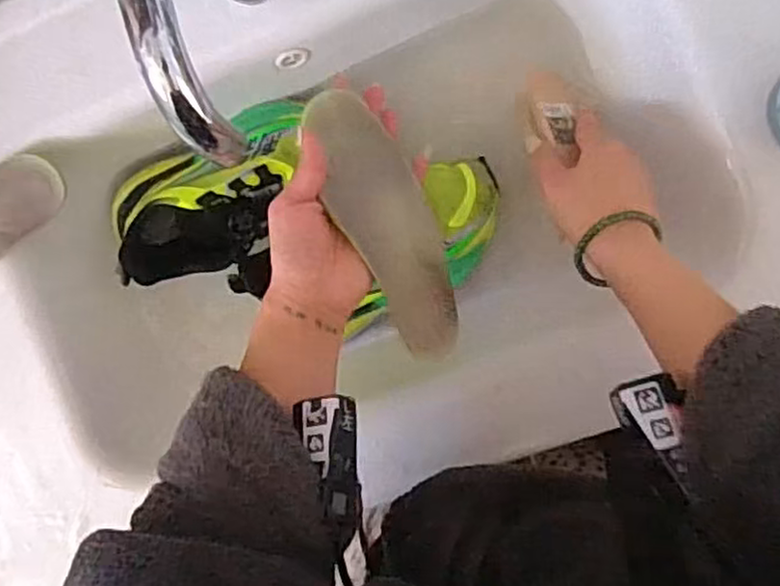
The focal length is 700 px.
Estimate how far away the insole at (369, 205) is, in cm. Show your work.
Edges: (326, 89), (442, 354)
Physical span ≈ 20.6 cm
Apparent span = √((442 − 326)² + (354 − 89)²) = 289 px
Distance = focal length × physical span / apparent span = 700 × 20.6 / 289 = 49.9 cm
